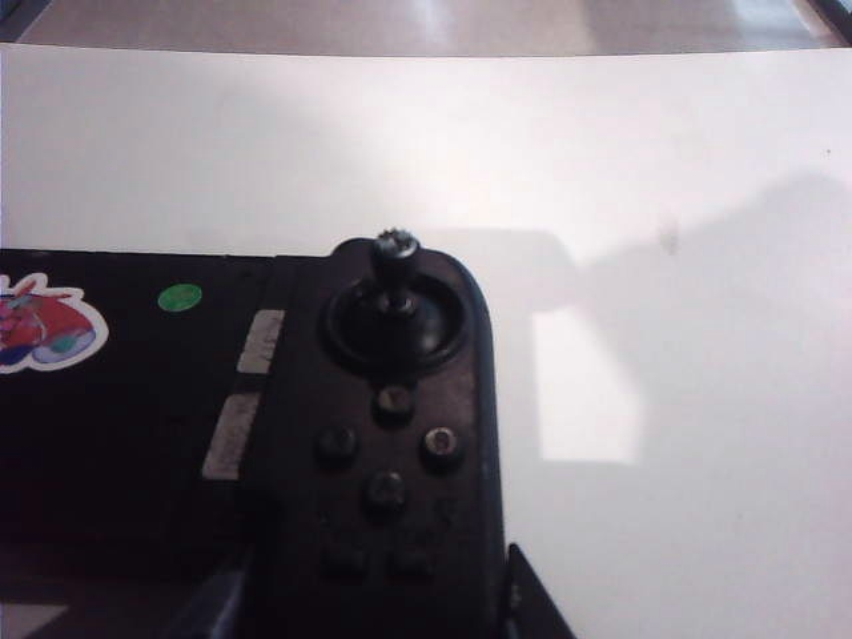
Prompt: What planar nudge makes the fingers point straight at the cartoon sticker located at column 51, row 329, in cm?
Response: 8.1 centimetres to the left and 0.6 centimetres up

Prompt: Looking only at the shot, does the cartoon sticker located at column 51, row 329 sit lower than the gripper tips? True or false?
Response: false

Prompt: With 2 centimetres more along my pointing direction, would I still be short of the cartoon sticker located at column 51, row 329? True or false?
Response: true

